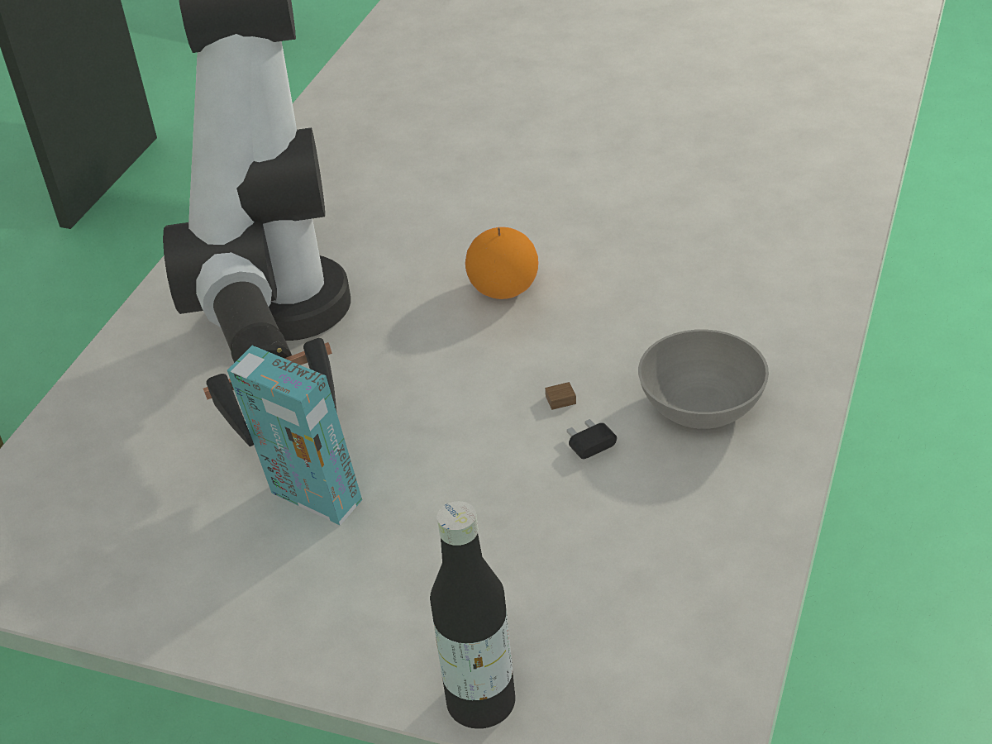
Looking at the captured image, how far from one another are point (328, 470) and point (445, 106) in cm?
80.2

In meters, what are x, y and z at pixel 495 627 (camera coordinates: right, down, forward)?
(0.000, 0.204, 1.134)

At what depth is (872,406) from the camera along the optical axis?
2686 millimetres

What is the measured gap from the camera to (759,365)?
147.0 centimetres

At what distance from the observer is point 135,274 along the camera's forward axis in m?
3.180

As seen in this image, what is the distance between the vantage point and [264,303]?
58.58 inches

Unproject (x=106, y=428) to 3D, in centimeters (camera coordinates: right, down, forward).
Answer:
(-41.9, 6.1, 153.2)

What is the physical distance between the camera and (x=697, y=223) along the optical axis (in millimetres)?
1737

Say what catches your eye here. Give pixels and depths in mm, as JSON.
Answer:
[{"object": "block", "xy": [560, 395], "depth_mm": 1500}, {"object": "box", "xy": [296, 433], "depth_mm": 1318}]

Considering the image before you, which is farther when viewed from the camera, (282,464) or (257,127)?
(257,127)

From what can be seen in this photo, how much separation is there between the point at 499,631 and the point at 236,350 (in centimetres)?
45.7

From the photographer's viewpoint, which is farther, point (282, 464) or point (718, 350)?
point (718, 350)

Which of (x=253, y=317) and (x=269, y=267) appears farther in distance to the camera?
(x=269, y=267)

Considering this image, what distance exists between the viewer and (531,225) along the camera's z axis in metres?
1.760

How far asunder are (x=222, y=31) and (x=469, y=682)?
2.310 ft

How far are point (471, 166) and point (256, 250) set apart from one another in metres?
0.440

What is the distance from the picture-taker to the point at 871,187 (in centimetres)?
176.9

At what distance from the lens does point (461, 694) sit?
46.47 inches
